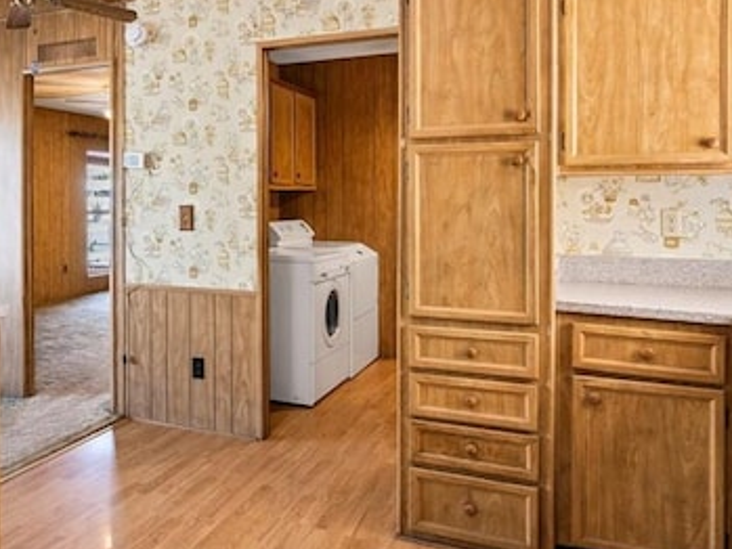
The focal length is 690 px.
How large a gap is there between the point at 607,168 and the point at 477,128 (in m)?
0.55

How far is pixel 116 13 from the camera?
9.76 feet

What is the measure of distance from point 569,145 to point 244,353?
199cm

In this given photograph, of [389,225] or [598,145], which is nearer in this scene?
[598,145]

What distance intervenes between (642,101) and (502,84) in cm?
55

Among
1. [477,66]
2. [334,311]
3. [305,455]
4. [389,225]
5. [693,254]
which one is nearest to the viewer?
[477,66]

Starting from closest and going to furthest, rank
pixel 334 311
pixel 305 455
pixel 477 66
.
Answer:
pixel 477 66
pixel 305 455
pixel 334 311

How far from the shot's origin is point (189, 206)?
12.4 feet

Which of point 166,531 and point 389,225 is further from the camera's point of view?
point 389,225

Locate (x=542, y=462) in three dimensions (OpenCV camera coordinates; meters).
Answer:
(0.60, 0.65, 2.55)

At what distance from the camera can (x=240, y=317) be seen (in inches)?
148

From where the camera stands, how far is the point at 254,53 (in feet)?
11.9

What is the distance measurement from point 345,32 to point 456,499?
2250 mm

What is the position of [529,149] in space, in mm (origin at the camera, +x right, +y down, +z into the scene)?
(547, -431, 2451)

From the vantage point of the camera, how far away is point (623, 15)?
2.63m

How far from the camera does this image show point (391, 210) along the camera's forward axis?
548cm

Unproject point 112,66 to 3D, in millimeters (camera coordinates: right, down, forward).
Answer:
(-1503, -1238, 3867)

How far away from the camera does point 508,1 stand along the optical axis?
8.01 ft

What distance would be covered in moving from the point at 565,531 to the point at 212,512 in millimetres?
1354

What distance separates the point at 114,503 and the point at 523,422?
67.2 inches

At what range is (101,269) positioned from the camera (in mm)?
9333

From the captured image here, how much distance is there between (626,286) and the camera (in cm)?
298
